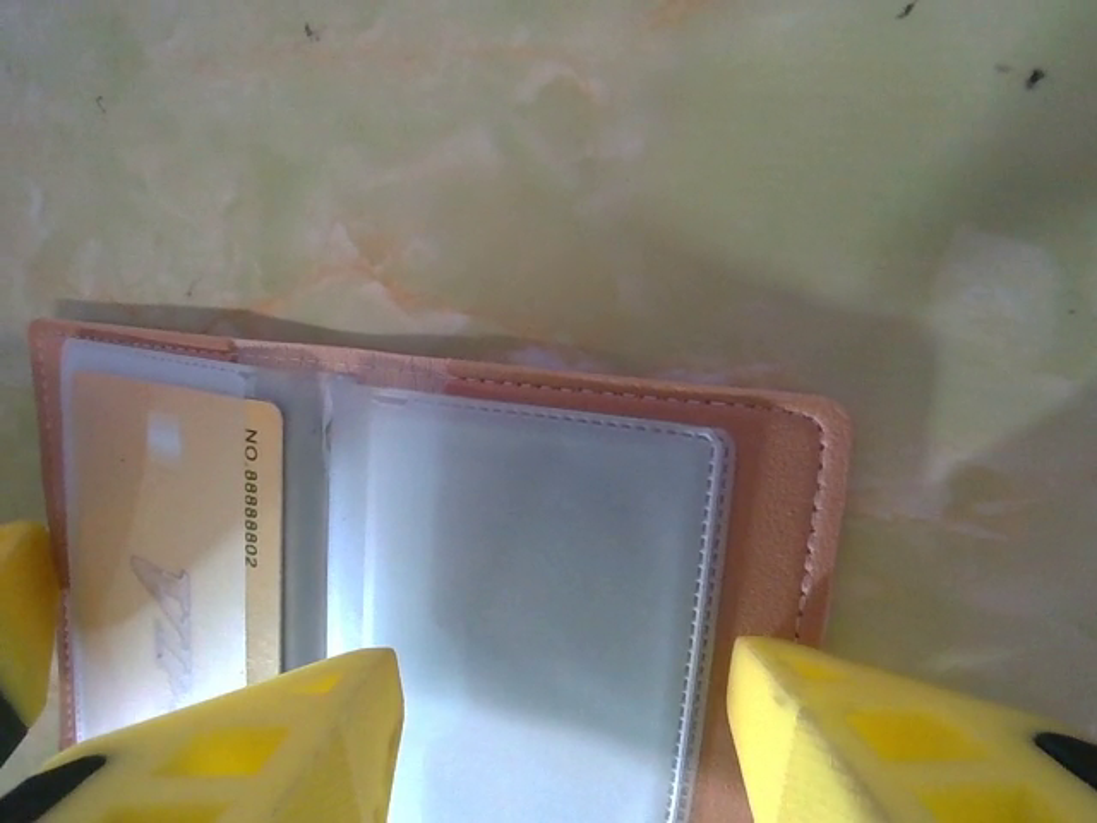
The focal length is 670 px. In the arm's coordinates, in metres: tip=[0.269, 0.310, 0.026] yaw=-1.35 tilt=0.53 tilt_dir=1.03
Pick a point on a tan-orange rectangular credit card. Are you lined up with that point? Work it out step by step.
Tan-orange rectangular credit card: pixel (177, 470)
Spot straight below the gripper: (592, 643)
Offset right in the image ≈ -0.078 m
Offset up in the image ≈ 0.025 m
Image right, in the arm's axes = (cos(yaw), sin(yaw)) = (cos(-1.35), sin(-1.35)) = (0.219, -0.976)
Image up, in the arm's axes = (-sin(yaw), cos(yaw)) = (0.976, 0.219)
Move = offset right · image right + offset up · image up = -0.078 · (0.219, -0.976) + 0.025 · (0.976, 0.219) = (0.007, 0.082) m
Target = tip + move = (0.269, 0.310) + (0.007, 0.082) = (0.276, 0.392) m
Length of the move = √(0.007² + 0.082²) = 0.082 m
Lined up (within 0.02 m)? 0.082 ≥ 0.02, so no
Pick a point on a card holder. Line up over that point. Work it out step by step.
Card holder: pixel (561, 544)
Spot straight below the gripper: (592, 643)
Offset right in the image ≈ -0.005 m
Offset up in the image ≈ 0.015 m
Image right, in the arm's axes = (cos(yaw), sin(yaw)) = (cos(-1.35), sin(-1.35)) = (0.219, -0.976)
Image up, in the arm's axes = (-sin(yaw), cos(yaw)) = (0.976, 0.219)
Move = offset right · image right + offset up · image up = -0.005 · (0.219, -0.976) + 0.015 · (0.976, 0.219) = (0.014, 0.008) m
Target = tip + move = (0.269, 0.310) + (0.014, 0.008) = (0.283, 0.318) m
Length of the move = √(0.014² + 0.008²) = 0.016 m
Lined up before moving (within 0.02 m)? 0.016 < 0.02, so yes
